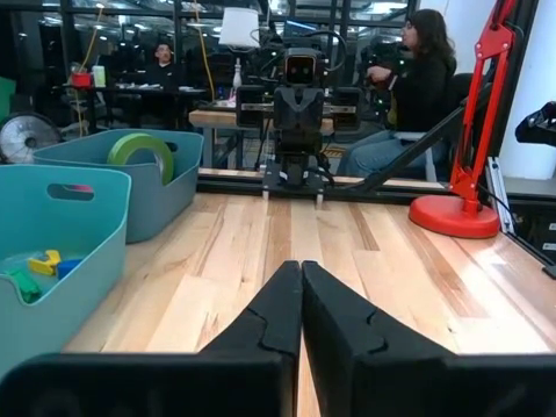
Estimate depth: the surface at column 168, row 87. Answer in a sentence.
=> The surface at column 168, row 87 is at a depth of 371.7 centimeters.
Find the distance between the surface at column 76, row 85 and the camera. Answer in a sentence.
=> The range from the camera to the surface at column 76, row 85 is 375.1 centimeters.
Determine whether the surface at column 288, row 221 is located at a distance greater than 90 centimeters from the camera. (Y/N)
=> N
What's the depth to the surface at column 489, row 342? Answer in a sentence.
=> Along the camera's viewing axis, the surface at column 489, row 342 is 37.4 centimeters out.
Depth to the surface at column 324, row 80, please. Answer in a sentence.
=> From the lens, the surface at column 324, row 80 is about 56.9 centimeters away.
whats closer to the camera the surface at column 135, row 90 or the surface at column 330, row 389
Answer in a sentence.
=> Of the surface at column 135, row 90 and the surface at column 330, row 389, the shallower in depth is the surface at column 330, row 389.
